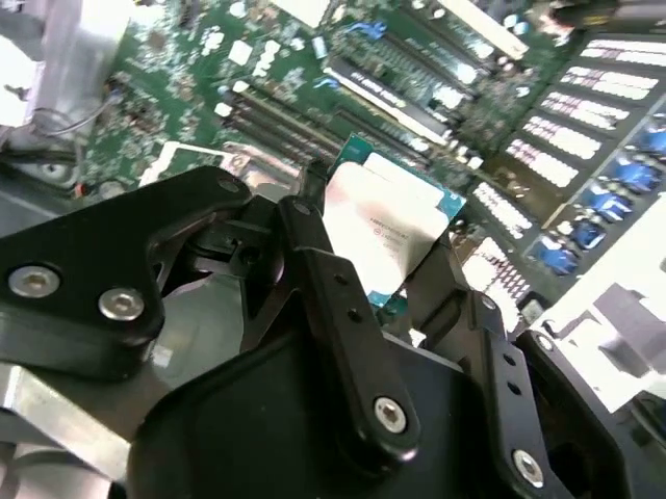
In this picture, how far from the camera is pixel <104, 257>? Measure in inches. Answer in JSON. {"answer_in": 2.8}
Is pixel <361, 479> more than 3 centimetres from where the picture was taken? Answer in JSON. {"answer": true}
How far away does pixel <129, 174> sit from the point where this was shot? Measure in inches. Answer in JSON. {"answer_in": 12.9}
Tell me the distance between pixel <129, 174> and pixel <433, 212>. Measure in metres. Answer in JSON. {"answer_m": 0.274}
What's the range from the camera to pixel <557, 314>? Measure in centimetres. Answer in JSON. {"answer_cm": 22.7}
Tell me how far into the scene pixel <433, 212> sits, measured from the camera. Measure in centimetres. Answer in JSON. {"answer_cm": 14.3}
